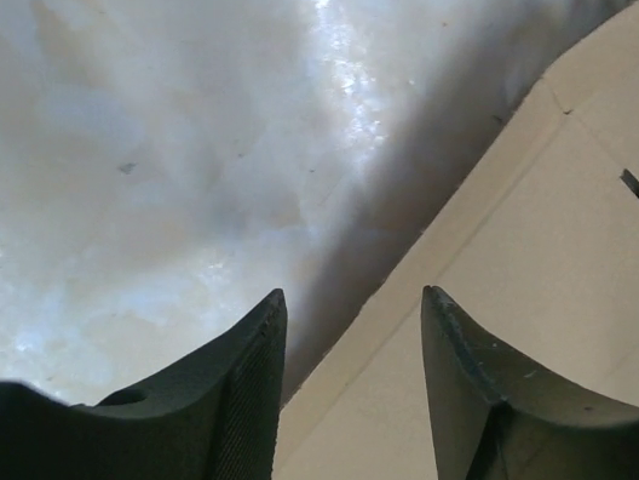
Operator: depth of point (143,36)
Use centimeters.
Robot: 14.2 cm
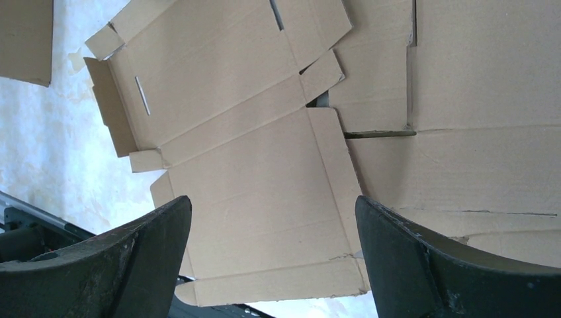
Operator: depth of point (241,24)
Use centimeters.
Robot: 28.2 cm
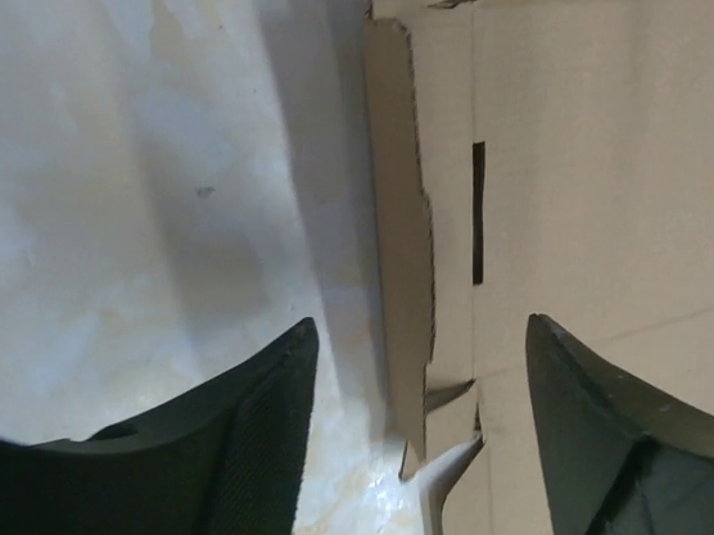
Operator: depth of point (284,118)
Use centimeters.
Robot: 15.2 cm
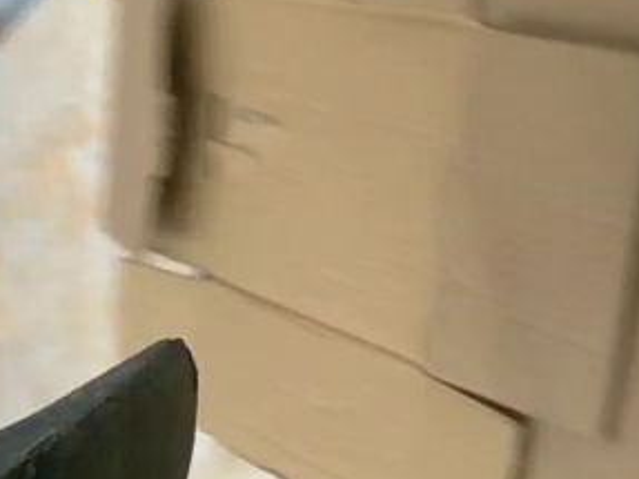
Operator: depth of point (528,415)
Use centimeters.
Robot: 25.6 cm
